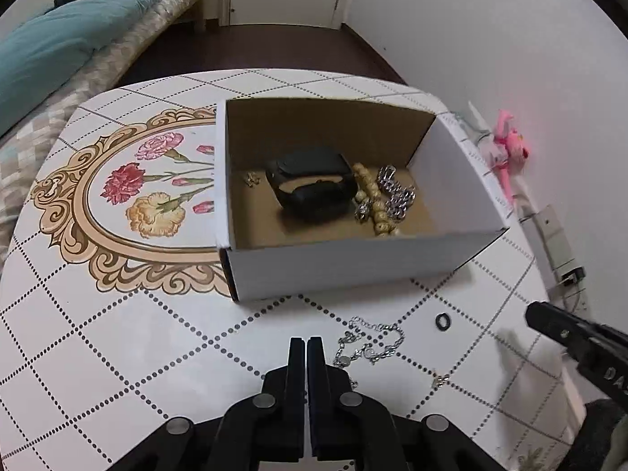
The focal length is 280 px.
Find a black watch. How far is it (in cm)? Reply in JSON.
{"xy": [324, 199], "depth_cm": 19.9}
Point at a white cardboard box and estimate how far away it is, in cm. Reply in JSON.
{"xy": [462, 211], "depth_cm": 18.9}
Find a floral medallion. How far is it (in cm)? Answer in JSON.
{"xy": [129, 207], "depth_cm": 19.3}
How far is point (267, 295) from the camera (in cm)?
17.4
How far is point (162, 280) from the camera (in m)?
0.174
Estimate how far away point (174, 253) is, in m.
0.183
